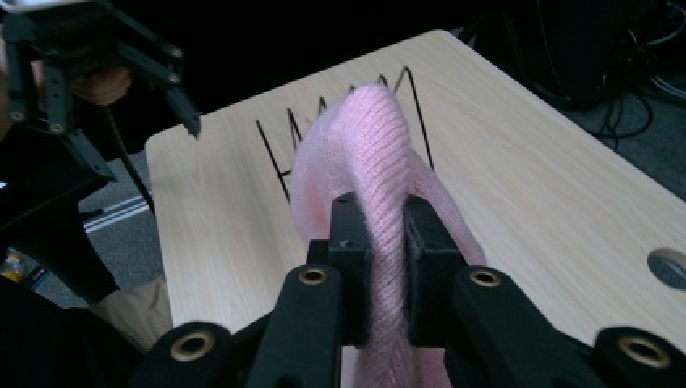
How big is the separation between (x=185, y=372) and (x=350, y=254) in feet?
0.12

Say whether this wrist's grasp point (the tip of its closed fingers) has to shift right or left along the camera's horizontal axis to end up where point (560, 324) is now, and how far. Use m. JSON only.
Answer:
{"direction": "right", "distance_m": 0.213}

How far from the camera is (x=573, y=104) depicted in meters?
1.43

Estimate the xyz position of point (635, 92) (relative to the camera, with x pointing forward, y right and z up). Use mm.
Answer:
(1515, 1270, 438)

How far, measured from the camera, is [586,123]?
1445mm

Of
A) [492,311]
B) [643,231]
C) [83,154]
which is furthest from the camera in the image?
[643,231]

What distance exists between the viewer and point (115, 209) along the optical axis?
1.36m

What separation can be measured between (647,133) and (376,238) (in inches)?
70.48

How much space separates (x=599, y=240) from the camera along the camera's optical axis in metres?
0.40

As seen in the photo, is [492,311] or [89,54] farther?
[89,54]

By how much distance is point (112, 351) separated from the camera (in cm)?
44.7

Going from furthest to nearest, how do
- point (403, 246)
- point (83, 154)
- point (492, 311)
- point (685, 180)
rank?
point (685, 180) → point (83, 154) → point (403, 246) → point (492, 311)

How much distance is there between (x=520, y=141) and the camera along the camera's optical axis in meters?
0.50

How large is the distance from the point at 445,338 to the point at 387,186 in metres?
0.04

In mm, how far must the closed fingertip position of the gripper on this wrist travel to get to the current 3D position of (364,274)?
39

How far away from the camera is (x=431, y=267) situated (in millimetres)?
73

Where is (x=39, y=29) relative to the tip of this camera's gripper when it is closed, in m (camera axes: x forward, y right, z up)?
(0.112, -0.203, 0.112)

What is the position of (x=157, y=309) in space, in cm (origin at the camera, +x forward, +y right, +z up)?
(50.9, -26.9, -16.9)

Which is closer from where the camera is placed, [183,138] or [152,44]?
[152,44]

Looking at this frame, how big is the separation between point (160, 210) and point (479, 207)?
1.433 ft

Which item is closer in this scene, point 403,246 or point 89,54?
point 403,246

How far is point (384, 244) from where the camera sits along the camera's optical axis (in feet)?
0.28

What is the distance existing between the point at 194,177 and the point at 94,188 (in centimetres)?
13.6

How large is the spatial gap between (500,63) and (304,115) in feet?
4.46

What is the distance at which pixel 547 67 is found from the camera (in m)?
1.44

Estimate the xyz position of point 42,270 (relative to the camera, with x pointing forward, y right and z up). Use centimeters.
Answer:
(124.3, -106.6, -27.5)

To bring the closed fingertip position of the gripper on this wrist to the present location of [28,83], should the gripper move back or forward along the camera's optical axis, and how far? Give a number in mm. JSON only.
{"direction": "forward", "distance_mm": 120}
